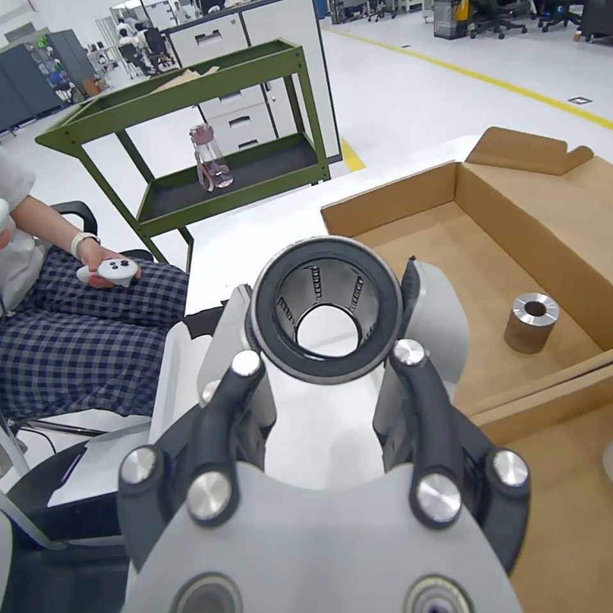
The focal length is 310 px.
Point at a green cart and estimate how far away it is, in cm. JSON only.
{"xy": [186, 94], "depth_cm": 77.1}
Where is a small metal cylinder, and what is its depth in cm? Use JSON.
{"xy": [531, 322], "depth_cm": 26.6}
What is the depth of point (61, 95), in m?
4.812
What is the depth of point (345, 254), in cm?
11.1
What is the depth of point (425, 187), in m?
0.450
